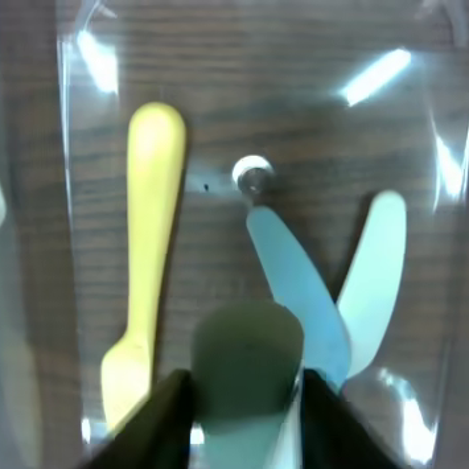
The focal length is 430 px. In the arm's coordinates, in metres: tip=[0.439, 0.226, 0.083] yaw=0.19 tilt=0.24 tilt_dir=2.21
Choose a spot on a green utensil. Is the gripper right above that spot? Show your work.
Green utensil: pixel (245, 356)
Where the gripper would land: (237, 393)
Error right in the image ≈ 0.002 m
Error up in the image ≈ 0.014 m
Image right, in the arm's axes = (cos(yaw), sin(yaw)) = (cos(0.19), sin(0.19)) = (0.982, 0.189)
Image up, in the arm's axes = (-sin(yaw), cos(yaw)) = (-0.189, 0.982)
Move = error right × image right + error up × image up = 0.002 × (0.982, 0.189) + 0.014 × (-0.189, 0.982) = (-0.001, 0.014) m
Target = tip + move = (0.439, 0.226) + (-0.001, 0.014) = (0.438, 0.240) m
Length of the move = √((-0.001)² + 0.014²) = 0.014 m
Lined up (within 0.02 m)? 0.014 < 0.02, so yes
